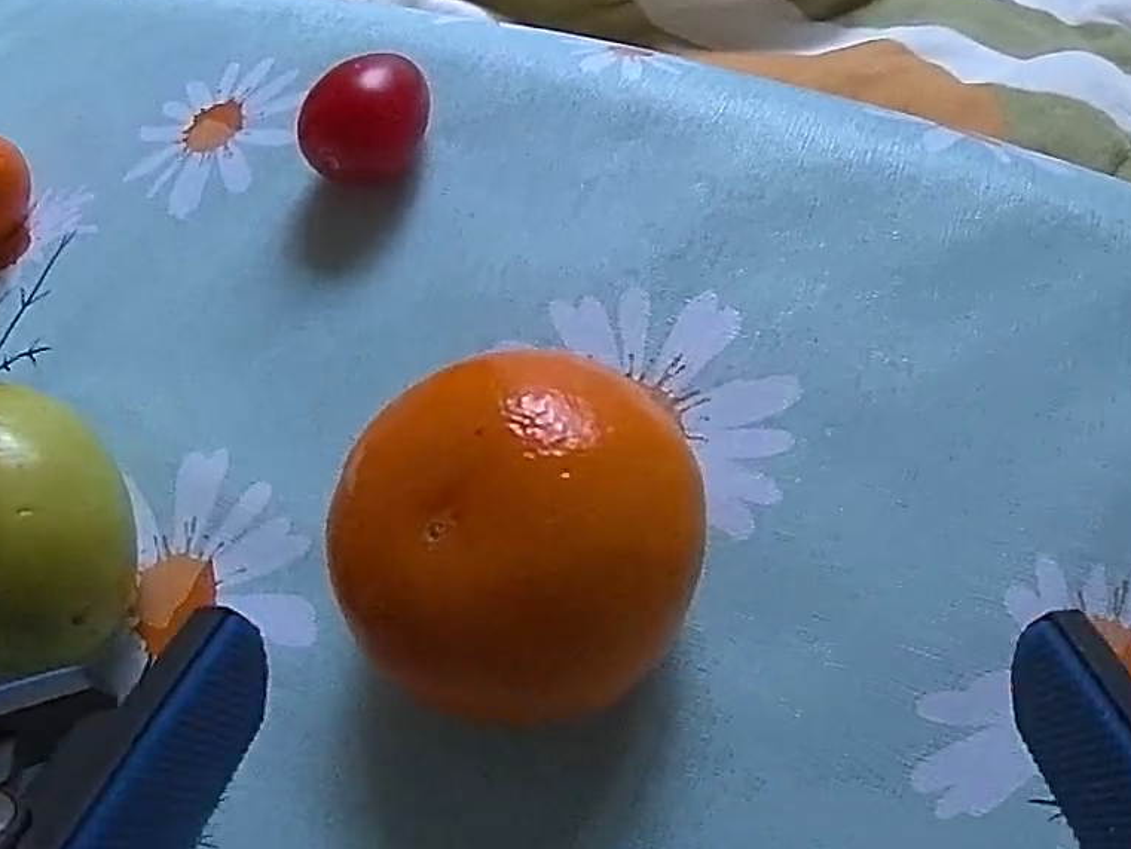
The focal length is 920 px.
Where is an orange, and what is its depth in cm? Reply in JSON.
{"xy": [517, 521], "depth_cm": 11.8}
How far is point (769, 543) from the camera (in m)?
0.159
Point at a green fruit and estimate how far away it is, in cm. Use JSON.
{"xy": [5, 521], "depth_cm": 12.8}
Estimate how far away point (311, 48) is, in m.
0.240
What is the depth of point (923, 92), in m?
0.397
